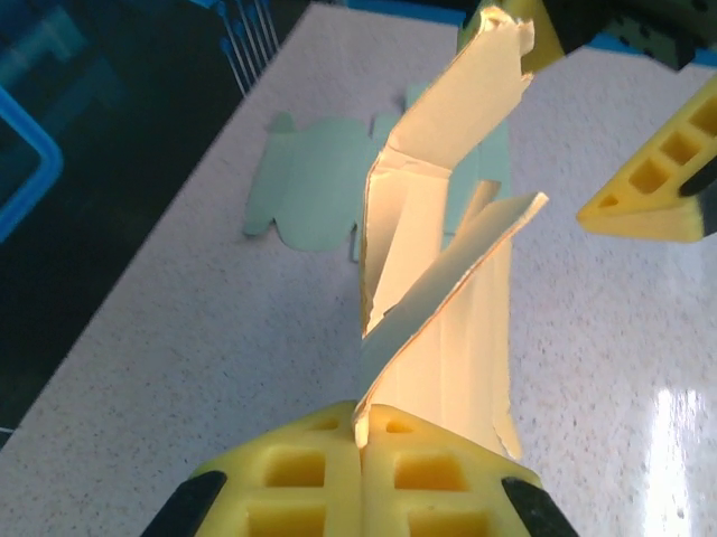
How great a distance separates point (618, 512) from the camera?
0.366 m

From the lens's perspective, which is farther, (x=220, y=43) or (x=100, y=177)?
(x=220, y=43)

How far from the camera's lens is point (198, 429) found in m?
0.424

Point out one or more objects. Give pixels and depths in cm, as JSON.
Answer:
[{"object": "table", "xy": [676, 431], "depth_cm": 39.2}]

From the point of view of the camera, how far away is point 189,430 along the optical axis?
1.390 ft

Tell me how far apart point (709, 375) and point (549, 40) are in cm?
37.5

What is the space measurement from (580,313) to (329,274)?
0.885 ft

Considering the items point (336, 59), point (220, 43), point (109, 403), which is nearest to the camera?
point (109, 403)

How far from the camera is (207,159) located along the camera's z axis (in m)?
0.590

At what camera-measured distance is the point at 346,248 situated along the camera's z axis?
1.665 feet

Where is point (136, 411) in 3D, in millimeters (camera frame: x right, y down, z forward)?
(-224, 145, 436)

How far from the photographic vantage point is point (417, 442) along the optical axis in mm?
72

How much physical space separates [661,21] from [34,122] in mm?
451

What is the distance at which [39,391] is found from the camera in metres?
0.450

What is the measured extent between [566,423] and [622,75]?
19.62 inches

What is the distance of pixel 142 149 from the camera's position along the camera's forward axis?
0.491 m

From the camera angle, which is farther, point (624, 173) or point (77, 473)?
point (77, 473)

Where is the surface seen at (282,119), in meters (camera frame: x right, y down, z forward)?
(-0.107, -0.210, 0.614)
